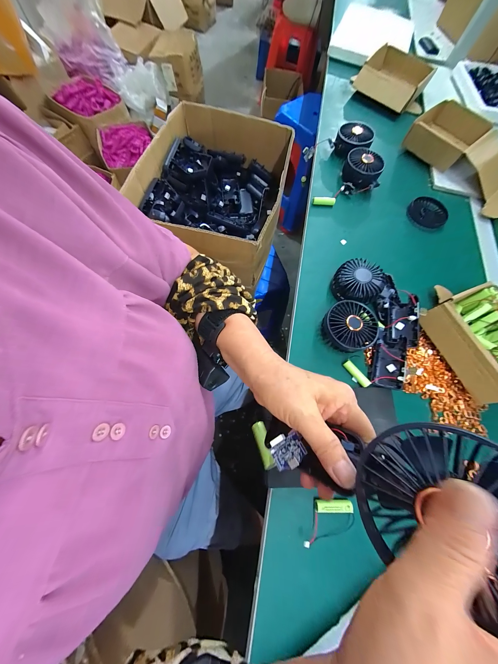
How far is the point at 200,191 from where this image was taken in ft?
1.577

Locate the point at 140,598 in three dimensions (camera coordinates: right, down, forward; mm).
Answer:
(-203, 499, 395)

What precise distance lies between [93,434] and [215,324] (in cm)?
14.2

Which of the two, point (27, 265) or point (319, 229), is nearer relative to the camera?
point (27, 265)

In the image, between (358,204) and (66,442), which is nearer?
(66,442)

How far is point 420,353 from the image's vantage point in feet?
1.213

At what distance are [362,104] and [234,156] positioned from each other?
437mm

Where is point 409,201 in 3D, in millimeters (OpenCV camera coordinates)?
(382, -311, 501)

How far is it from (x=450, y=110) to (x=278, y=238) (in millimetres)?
872

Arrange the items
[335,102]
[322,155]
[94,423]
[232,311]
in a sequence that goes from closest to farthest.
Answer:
[94,423]
[232,311]
[322,155]
[335,102]

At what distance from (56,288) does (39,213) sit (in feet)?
0.162

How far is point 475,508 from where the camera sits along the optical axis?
0.290 ft

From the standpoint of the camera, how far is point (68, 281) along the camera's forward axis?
0.477ft

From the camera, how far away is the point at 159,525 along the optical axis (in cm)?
20.3

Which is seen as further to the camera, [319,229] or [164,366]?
[319,229]

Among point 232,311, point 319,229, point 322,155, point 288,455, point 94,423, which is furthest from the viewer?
point 322,155

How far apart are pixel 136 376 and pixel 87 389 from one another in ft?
0.119

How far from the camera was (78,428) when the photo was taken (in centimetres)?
15.0

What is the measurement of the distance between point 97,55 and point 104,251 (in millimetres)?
1838

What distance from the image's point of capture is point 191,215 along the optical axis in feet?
1.549

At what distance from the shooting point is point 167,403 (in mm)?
215

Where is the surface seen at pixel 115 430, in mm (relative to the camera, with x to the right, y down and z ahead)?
(-109, 80, 171)

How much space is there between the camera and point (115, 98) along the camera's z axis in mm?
1110
